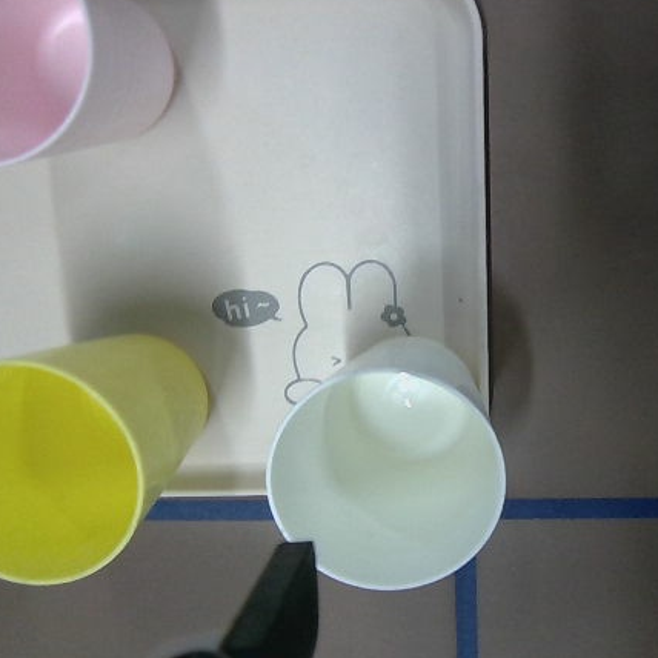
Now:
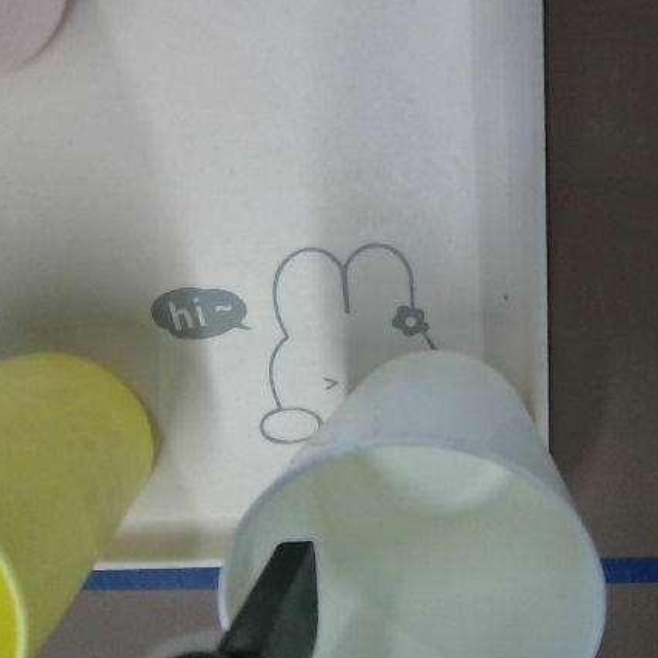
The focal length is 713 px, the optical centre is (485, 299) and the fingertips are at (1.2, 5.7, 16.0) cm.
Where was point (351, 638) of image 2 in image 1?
[348, 523]
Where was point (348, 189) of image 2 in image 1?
[353, 222]
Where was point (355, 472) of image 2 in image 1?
[351, 426]
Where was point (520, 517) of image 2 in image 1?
[466, 454]
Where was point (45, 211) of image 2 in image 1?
[143, 234]
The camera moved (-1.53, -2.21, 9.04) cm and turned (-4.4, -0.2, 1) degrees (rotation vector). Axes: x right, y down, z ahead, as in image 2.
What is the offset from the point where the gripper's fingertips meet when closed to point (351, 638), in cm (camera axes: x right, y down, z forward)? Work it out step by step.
Match in image 1: (348, 523)
Lens distortion: small
Corrected for the turn = (348, 523) rotated by (4.4, 0.2, -1) degrees = (357, 466)
Disparity in y = 466 - 638 = -172 px
Pixels from centre = 466 - 299 = 167 px
Depth = (focal length * move down - pixels from centre * move ahead) / disparity = (713 * (-2.21) - 167 * 9.04) / (-172) = (-1575.73 - 1509.68) / (-172) = -3085.41 / (-172) = 17.9 cm
Right of the camera = (x - centre x) * depth / focal length = (351 - 485) * 17.9 / 713 = -3.4 cm
Down from the camera = (y - centre y) * depth / focal length = (638 - 299) * 17.9 / 713 = 8.5 cm
From the fingertips = (right, down, depth) - fingertips = (-3.4, 8.5, 17.9) - (1.2, 5.7, 16.0) = (-4.6, 2.8, 1.9) cm
If I closed now, would that point be between the fingertips? no
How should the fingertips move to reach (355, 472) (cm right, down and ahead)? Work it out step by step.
Match in image 1: (351, 426)
Lens distortion: small
Corrected for the turn = (351, 426) rotated by (4.4, 0.2, -1) degrees = (357, 372)
Disparity in y = 372 - 472 = -100 px
Pixels from centre = 372 - 299 = 73 px
Depth = (focal length * move down - pixels from centre * move ahead) / disparity = (713 * (-2.21) - 73 * 9.04) / (-100) = (-1575.73 - 659.92) / (-100) = -2235.65 / (-100) = 22.4 cm
Right of the camera = (x - centre x) * depth / focal length = (355 - 485) * 22.4 / 713 = -4.1 cm
Down from the camera = (y - centre y) * depth / focal length = (472 - 299) * 22.4 / 713 = 5.4 cm
From the fingertips = (right, down, depth) - fingertips = (-4.1, 5.4, 22.4) - (1.2, 5.7, 16.0) = (-5.3, -0.3, 6.4) cm
If I closed now, would that point be between the fingertips? no
